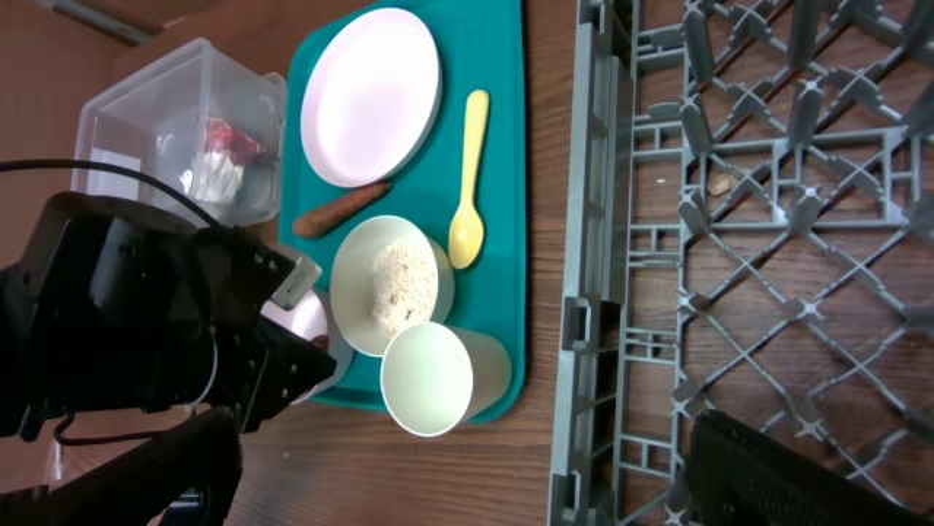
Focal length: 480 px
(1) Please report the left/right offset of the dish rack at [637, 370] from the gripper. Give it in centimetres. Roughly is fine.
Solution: right: 12 cm
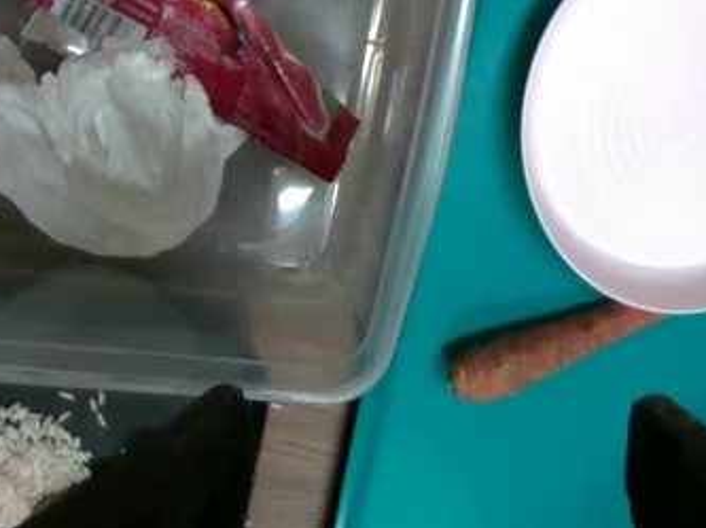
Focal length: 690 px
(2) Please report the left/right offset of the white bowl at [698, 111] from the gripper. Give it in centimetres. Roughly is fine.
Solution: right: 13 cm
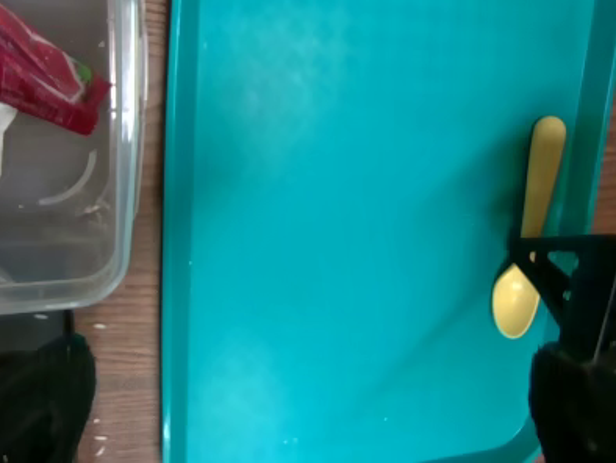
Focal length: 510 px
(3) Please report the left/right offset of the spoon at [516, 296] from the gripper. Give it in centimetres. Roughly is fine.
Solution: right: 15 cm
